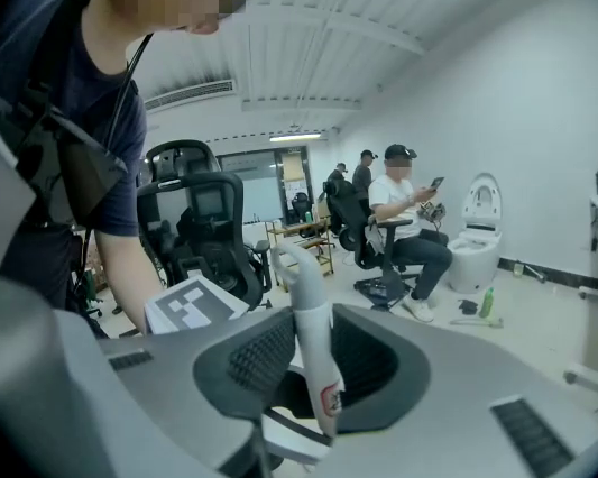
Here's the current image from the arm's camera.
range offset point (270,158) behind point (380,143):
171 cm
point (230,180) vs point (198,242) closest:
point (230,180)
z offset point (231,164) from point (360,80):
215 cm
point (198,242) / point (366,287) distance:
97 cm
